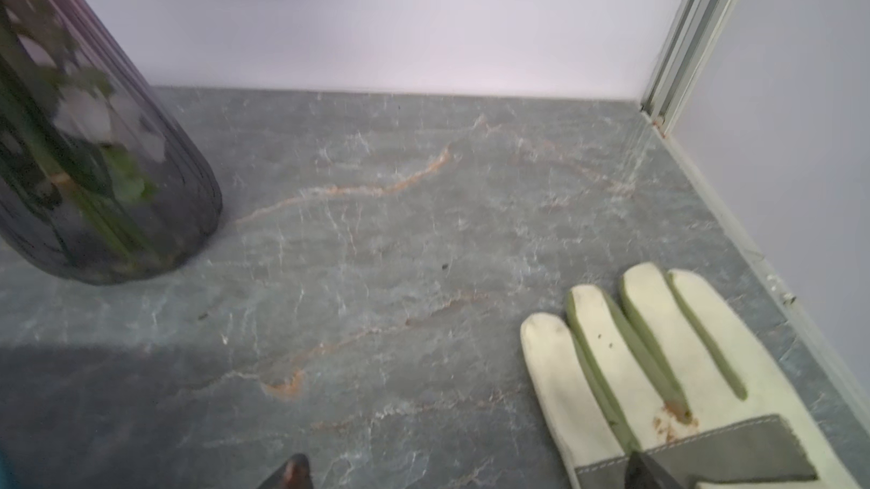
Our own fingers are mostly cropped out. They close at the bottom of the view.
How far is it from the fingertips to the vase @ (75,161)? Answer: 22.5 cm
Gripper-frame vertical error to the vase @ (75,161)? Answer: 5.5 cm up
